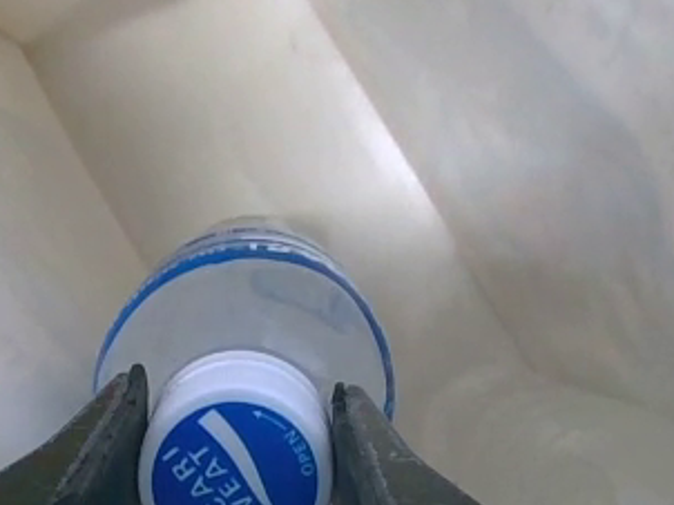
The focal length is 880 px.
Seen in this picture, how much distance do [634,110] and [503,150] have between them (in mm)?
87

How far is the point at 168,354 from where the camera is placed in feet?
0.535

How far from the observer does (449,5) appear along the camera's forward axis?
0.877ft

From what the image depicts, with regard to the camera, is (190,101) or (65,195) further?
(190,101)

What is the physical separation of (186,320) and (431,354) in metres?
0.231

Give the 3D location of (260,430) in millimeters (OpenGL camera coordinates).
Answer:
(-11, -26, -126)

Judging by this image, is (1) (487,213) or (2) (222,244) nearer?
(2) (222,244)

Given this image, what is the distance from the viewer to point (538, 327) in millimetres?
356

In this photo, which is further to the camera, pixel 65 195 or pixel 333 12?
pixel 333 12

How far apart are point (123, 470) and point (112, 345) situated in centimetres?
6.0

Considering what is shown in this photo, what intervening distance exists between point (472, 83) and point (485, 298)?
0.403ft

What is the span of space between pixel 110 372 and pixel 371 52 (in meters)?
0.219

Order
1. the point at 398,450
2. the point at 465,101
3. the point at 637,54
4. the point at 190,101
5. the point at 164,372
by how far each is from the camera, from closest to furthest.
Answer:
the point at 398,450, the point at 164,372, the point at 637,54, the point at 465,101, the point at 190,101

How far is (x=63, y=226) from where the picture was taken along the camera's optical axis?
298mm

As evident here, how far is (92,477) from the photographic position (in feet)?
0.318

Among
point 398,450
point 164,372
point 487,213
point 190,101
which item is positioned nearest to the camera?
point 398,450

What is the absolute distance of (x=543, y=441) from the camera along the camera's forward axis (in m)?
0.257

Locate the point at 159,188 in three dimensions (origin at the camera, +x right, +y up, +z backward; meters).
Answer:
(-0.077, 0.027, -0.374)

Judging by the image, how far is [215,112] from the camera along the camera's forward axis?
381 millimetres

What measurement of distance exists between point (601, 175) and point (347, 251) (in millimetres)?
151

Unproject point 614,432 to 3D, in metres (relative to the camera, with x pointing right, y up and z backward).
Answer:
(0.077, -0.050, -0.246)

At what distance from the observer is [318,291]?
0.555 ft

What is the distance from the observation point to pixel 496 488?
0.273m
